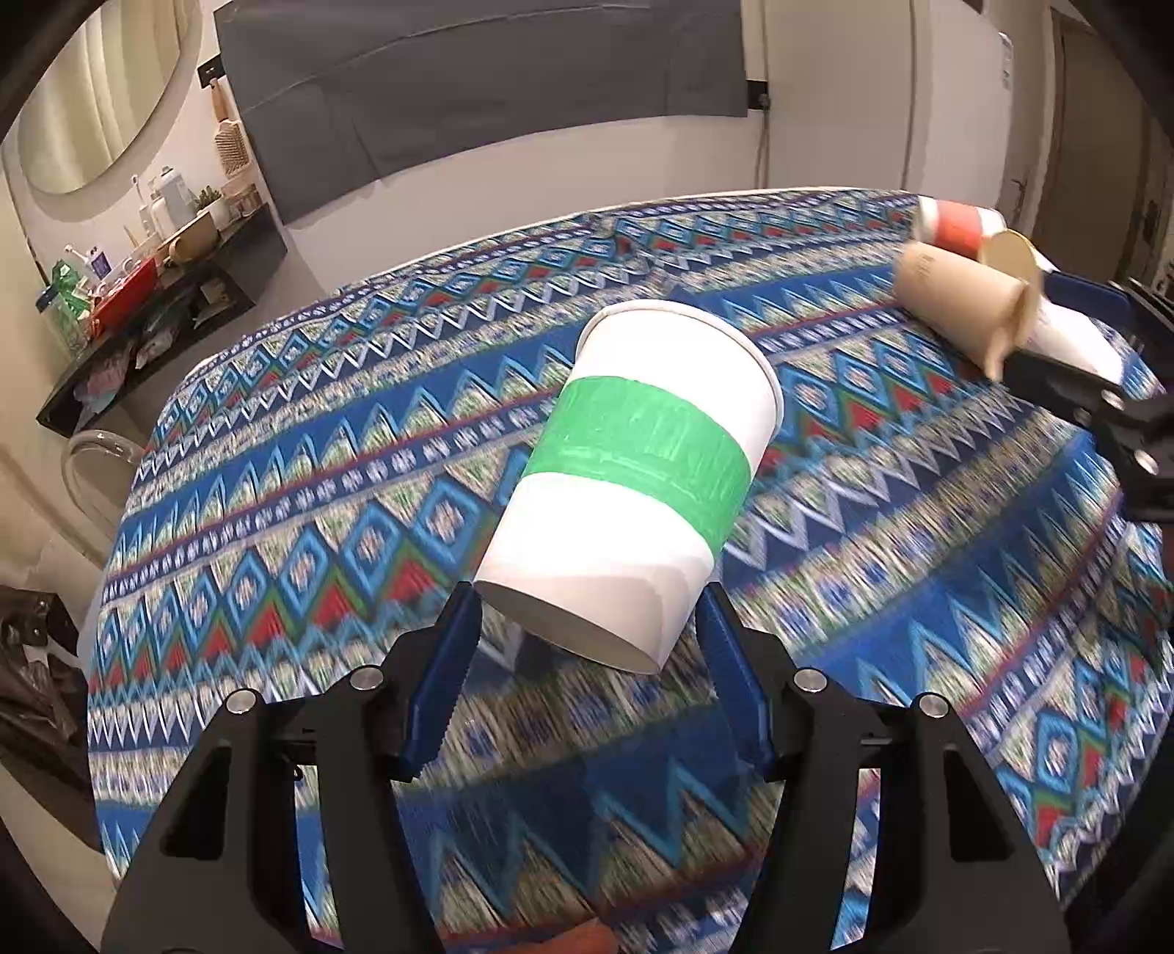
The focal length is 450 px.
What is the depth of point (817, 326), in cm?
23.4
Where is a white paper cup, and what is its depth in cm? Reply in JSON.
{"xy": [617, 521], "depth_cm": 9.7}
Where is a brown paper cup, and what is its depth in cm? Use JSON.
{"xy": [947, 296], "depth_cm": 18.7}
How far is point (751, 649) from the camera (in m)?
0.085
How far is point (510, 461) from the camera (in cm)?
19.1
